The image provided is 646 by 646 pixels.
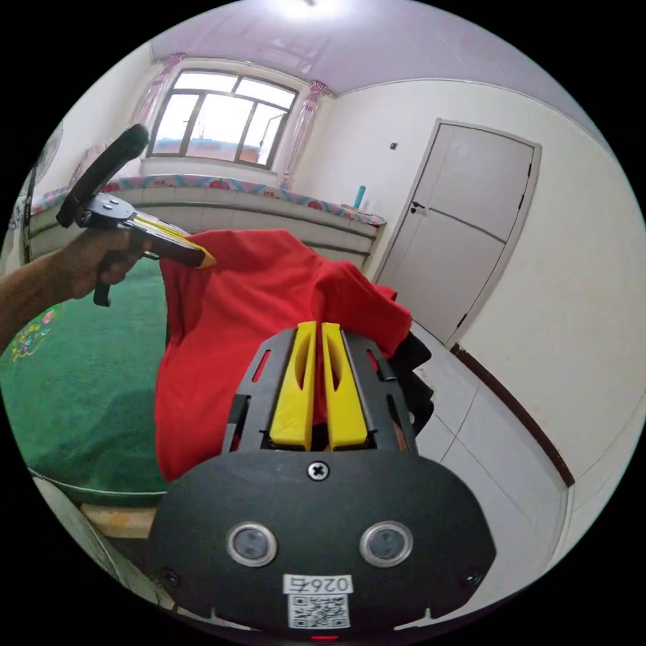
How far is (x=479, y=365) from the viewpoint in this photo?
1382 millimetres

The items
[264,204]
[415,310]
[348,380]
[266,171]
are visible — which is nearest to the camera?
[348,380]

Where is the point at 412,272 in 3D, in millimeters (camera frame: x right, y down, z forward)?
(929, -556, 1829)

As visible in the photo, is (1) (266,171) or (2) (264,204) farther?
(1) (266,171)

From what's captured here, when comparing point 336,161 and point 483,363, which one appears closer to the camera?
point 483,363

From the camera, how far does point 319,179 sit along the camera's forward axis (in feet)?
8.432

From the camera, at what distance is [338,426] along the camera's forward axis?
0.063 m

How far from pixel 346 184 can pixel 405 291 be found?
1.753 m

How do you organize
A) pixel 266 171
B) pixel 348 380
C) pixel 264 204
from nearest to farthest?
pixel 348 380
pixel 264 204
pixel 266 171

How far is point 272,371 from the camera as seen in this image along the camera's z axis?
8.2 centimetres

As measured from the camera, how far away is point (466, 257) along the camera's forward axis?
4.433 feet

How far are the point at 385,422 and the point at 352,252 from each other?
2313 millimetres

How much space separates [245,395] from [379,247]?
2393 mm

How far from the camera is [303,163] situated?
2.696 m

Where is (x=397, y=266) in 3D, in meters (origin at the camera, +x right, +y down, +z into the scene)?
(0.813, -0.659, 1.975)

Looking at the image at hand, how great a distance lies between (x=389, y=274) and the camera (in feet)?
6.795

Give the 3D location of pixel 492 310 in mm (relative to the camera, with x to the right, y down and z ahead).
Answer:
(1430, -126, 1231)

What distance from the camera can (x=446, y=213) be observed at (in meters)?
1.415

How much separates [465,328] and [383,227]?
146.6 centimetres

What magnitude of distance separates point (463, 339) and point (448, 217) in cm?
118.1

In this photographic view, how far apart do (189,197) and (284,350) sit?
5.268 ft

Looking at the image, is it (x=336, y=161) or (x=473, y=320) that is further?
(x=336, y=161)

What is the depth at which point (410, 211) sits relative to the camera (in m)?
1.710
